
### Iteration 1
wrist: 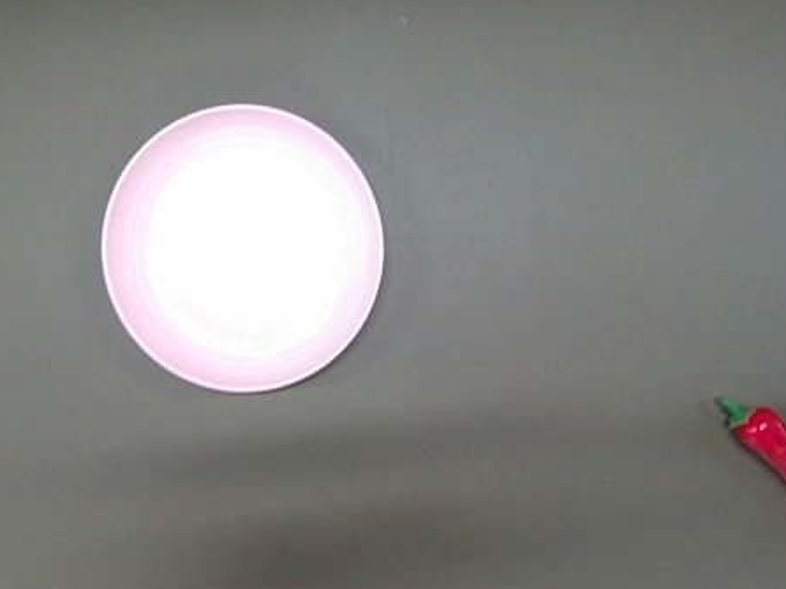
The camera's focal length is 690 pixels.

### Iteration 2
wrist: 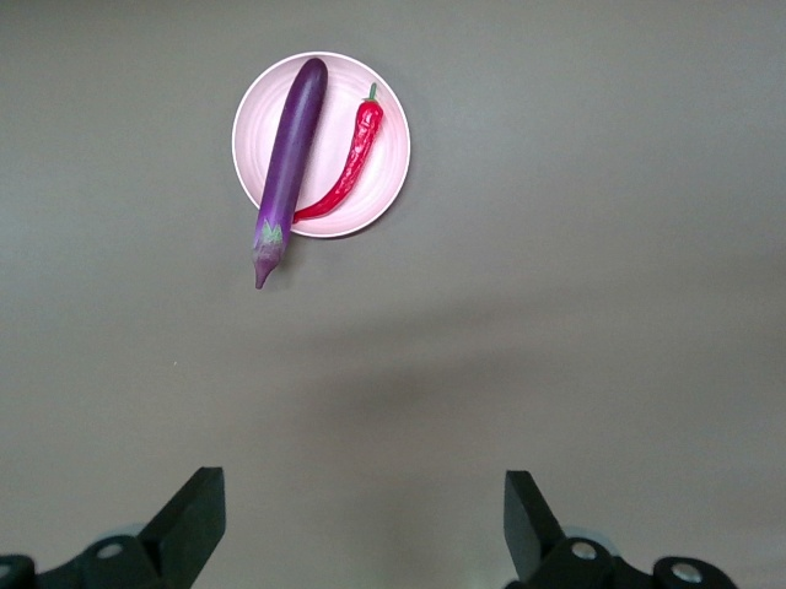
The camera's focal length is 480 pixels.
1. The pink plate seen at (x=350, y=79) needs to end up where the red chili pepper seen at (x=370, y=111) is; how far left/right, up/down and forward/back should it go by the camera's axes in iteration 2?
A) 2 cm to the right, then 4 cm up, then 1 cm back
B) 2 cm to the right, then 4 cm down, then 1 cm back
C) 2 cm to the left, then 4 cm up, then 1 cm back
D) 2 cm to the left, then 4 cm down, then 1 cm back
B
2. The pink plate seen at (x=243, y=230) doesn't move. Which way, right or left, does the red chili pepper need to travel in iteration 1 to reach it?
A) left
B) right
A
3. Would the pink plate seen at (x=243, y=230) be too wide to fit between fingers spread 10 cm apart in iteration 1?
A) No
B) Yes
B
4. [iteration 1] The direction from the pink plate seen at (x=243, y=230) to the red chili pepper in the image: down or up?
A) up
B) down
B
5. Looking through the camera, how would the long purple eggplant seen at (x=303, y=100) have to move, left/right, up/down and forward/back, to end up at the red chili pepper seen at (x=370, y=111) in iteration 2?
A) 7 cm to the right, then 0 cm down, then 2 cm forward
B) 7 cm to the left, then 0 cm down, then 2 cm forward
A
